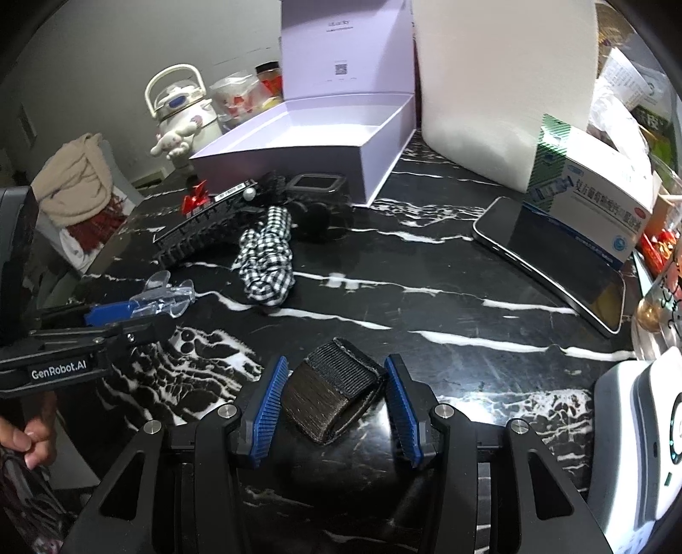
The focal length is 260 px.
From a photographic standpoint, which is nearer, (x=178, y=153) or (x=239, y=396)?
(x=239, y=396)

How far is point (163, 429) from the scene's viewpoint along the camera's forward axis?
0.196 feet

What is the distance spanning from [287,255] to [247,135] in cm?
27.3

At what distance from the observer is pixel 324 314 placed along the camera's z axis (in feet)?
0.527

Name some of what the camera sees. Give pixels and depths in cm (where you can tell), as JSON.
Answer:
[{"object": "phone", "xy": [550, 260], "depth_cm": 14.5}, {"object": "white foam board", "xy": [499, 85]}, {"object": "medicine box", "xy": [593, 205]}]

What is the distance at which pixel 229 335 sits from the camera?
16.2cm

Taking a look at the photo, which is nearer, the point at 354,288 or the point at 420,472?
the point at 420,472

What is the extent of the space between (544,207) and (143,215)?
0.515 meters

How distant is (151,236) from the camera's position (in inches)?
10.73

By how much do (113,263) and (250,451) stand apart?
1.168 feet

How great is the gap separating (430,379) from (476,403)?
29mm

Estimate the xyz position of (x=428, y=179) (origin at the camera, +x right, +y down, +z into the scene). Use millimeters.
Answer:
(93, -112, 237)

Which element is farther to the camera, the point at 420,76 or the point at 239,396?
the point at 420,76

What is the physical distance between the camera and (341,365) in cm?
9.9

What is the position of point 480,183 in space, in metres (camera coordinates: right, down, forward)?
(0.148, -0.110, 0.224)

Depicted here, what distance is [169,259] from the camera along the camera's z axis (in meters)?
0.206

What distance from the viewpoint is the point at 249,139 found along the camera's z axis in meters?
0.330

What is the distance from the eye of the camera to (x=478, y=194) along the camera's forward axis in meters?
0.212
